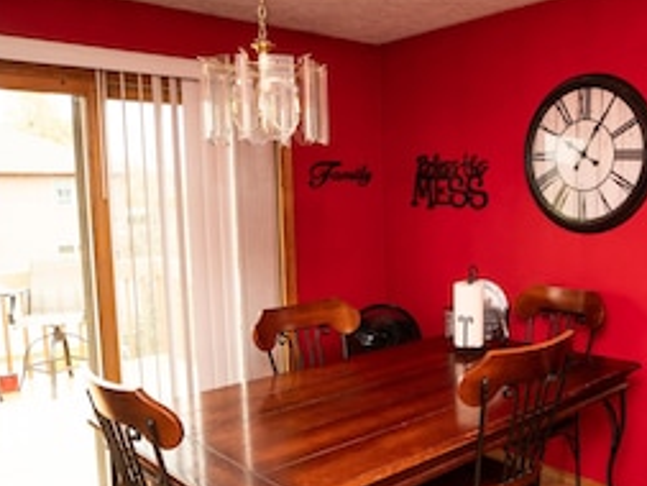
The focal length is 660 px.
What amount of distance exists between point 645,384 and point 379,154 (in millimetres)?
2137

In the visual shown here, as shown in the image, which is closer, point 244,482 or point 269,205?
point 244,482

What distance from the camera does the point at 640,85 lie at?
8.81ft

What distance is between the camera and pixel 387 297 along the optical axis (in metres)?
4.23

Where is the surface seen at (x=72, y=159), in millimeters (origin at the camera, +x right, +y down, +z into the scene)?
(-1096, -374, 3377)

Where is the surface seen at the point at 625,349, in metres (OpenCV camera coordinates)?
(1.39, 0.49, 2.82)

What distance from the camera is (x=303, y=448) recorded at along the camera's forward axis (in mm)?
1989

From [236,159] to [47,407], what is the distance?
106 inches

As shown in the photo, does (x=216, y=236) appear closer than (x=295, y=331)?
No

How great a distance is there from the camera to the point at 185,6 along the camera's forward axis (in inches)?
134

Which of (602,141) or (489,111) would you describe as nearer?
(602,141)

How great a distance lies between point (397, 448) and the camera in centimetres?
192

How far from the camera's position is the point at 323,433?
210cm

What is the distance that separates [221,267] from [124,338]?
561 millimetres

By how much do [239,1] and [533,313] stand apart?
2018mm

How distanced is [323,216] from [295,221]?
0.65 ft

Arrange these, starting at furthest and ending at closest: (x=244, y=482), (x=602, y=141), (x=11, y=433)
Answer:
(x=11, y=433) → (x=602, y=141) → (x=244, y=482)

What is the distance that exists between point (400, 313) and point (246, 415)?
1636mm

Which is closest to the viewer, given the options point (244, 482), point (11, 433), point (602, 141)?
point (244, 482)

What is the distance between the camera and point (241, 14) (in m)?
3.50

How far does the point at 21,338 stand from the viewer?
5.80 metres

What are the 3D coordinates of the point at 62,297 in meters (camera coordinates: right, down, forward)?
(-2.04, 0.47, 6.02)

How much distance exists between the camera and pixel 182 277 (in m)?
3.48
